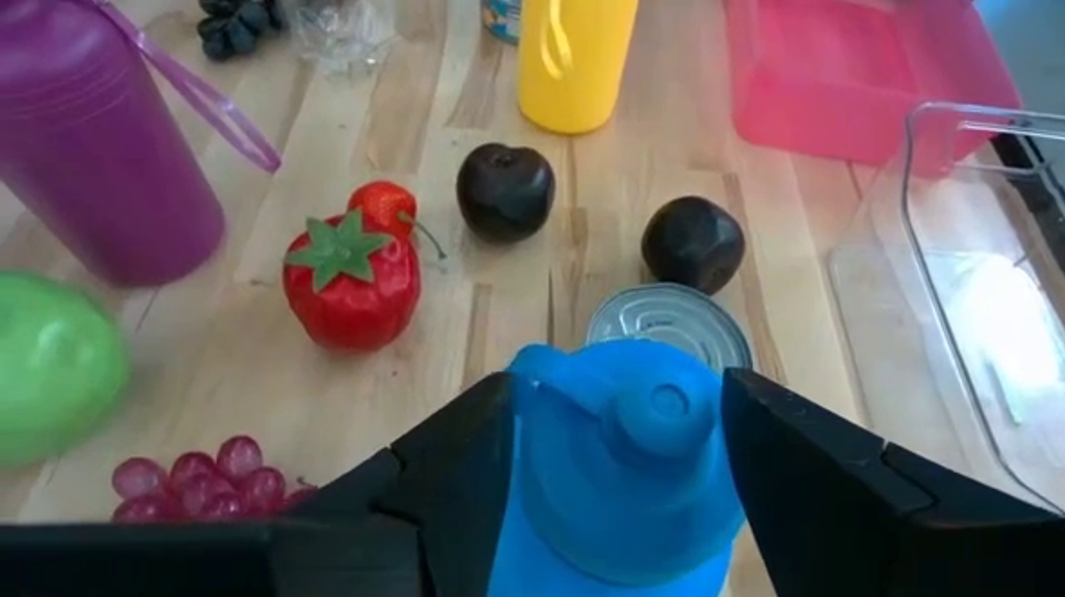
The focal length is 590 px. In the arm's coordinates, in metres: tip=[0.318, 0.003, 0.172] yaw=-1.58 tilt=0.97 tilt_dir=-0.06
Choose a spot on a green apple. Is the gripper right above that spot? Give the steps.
Green apple: at (62, 341)
Where the gripper would land: (632, 402)
Gap right in the image ≈ -0.207 m
Gap up in the image ≈ 0.072 m
Image right, in the arm's axes = (cos(yaw), sin(yaw)) = (cos(-1.58), sin(-1.58)) = (-0.009, -1.000)
Image up, in the arm's axes = (-sin(yaw), cos(yaw)) = (1.000, -0.009)
Move = gap right × image right + gap up × image up = -0.207 × (-0.009, -1.000) + 0.072 × (1.000, -0.009) = (0.074, 0.206) m
New position = tip + move = (0.318, 0.003) + (0.074, 0.206) = (0.392, 0.209) m
Length of the move = √(0.074² + 0.206²) = 0.219 m
Lined up (within 0.02 m)? 0.219 ≥ 0.02, so no
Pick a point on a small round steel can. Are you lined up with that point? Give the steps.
Small round steel can: at (663, 312)
Where the gripper would land: (632, 402)
Gap right in the image ≈ 0.048 m
Gap up in the image ≈ 0.127 m
Image right, in the arm's axes = (cos(yaw), sin(yaw)) = (cos(-1.58), sin(-1.58)) = (-0.009, -1.000)
Image up, in the arm's axes = (-sin(yaw), cos(yaw)) = (1.000, -0.009)
Move = gap right × image right + gap up × image up = 0.048 × (-0.009, -1.000) + 0.127 × (1.000, -0.009) = (0.127, -0.049) m
New position = tip + move = (0.318, 0.003) + (0.127, -0.049) = (0.445, -0.046) m
Length of the move = √(0.127² + (-0.049)²) = 0.136 m
Lined up (within 0.02 m)? 0.136 ≥ 0.02, so no
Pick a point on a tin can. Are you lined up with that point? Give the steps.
Tin can: at (502, 27)
Where the gripper would land: (632, 402)
Gap right in the image ≈ -0.058 m
Gap up in the image ≈ 0.396 m
Image right, in the arm's axes = (cos(yaw), sin(yaw)) = (cos(-1.58), sin(-1.58)) = (-0.009, -1.000)
Image up, in the arm's axes = (-sin(yaw), cos(yaw)) = (1.000, -0.009)
Move = gap right × image right + gap up × image up = -0.058 × (-0.009, -1.000) + 0.396 × (1.000, -0.009) = (0.397, 0.054) m
New position = tip + move = (0.318, 0.003) + (0.397, 0.054) = (0.715, 0.057) m
Length of the move = √(0.397² + 0.054²) = 0.401 m
Lined up (within 0.02 m)? 0.401 ≥ 0.02, so no
